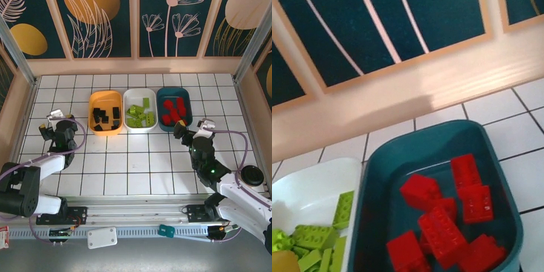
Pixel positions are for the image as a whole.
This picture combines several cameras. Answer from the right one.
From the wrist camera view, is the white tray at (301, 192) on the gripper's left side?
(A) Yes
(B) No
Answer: A
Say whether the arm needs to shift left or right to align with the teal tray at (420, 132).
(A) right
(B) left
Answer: B
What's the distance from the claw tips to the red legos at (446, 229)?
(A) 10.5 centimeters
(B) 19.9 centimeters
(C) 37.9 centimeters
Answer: B
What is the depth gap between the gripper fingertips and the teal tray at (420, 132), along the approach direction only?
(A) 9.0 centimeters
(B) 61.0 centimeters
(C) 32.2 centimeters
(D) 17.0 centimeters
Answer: C
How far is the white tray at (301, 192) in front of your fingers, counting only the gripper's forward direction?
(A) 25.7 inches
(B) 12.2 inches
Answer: B
